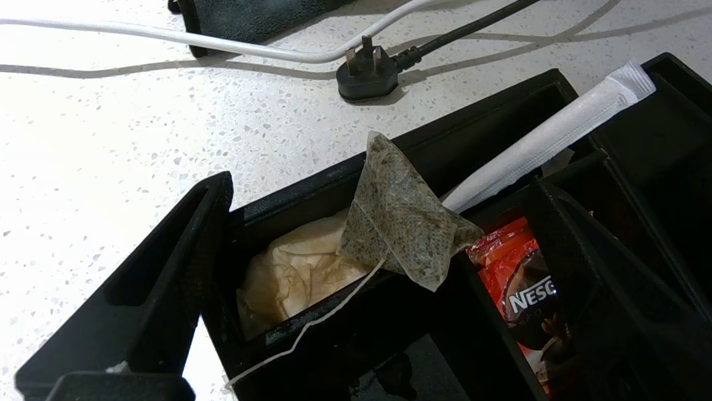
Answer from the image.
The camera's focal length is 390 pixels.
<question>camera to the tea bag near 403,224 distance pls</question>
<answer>4.4 inches</answer>
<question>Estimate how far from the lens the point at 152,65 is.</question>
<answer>10.4 inches</answer>
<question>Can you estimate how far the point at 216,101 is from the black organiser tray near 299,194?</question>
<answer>6.2 inches</answer>
